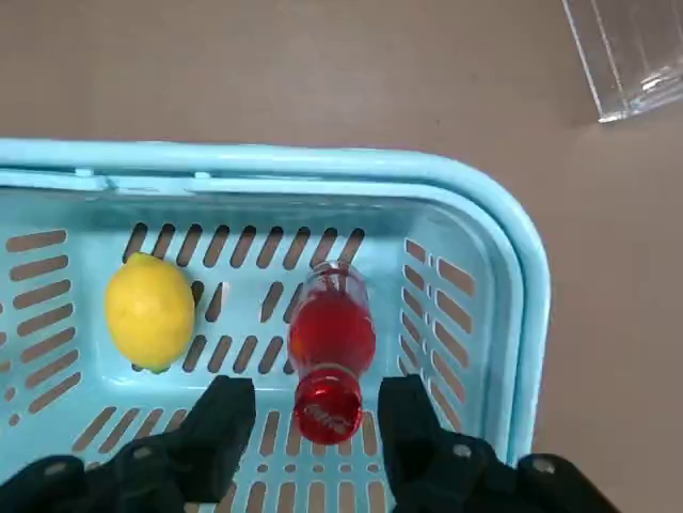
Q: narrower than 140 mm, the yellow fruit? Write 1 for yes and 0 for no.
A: 1
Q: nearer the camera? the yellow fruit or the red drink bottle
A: red drink bottle
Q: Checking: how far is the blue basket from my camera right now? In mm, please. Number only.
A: 162
